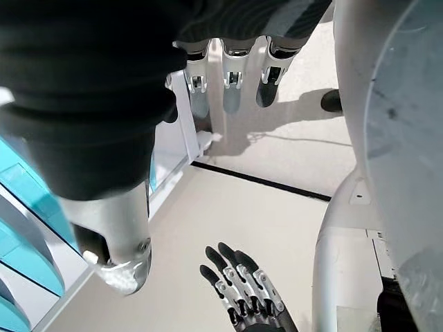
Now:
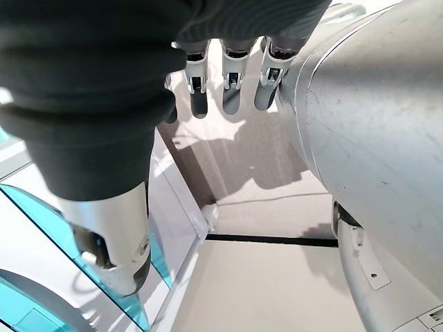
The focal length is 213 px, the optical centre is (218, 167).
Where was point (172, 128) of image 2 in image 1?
hidden
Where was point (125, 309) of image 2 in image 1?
hidden
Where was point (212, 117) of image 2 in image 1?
hidden
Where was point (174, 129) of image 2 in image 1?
hidden
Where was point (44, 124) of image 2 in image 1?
on the gripper
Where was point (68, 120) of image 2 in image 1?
on the gripper
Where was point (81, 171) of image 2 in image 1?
on the gripper
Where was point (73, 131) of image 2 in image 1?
on the gripper
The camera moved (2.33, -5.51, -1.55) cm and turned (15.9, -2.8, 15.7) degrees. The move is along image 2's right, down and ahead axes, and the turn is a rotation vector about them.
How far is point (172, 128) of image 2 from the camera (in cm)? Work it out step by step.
In image 1: hidden, so can't triangulate
Estimated depth ≈ 88.6 cm
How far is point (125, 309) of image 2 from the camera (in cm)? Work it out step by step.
In image 1: hidden, so can't triangulate
Estimated depth ≈ 50.6 cm
